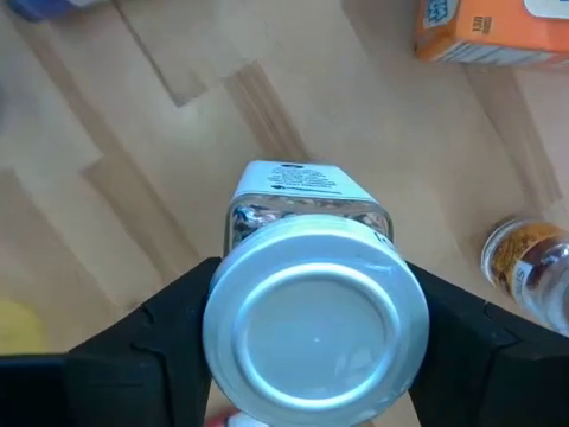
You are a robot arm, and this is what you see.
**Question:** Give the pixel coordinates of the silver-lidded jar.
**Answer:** (309, 295)

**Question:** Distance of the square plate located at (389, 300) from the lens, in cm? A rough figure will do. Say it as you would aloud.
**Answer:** Not in frame.

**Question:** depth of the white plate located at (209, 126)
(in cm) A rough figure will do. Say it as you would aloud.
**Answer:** Can't see any white plate.

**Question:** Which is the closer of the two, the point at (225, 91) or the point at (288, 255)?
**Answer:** The point at (288, 255).

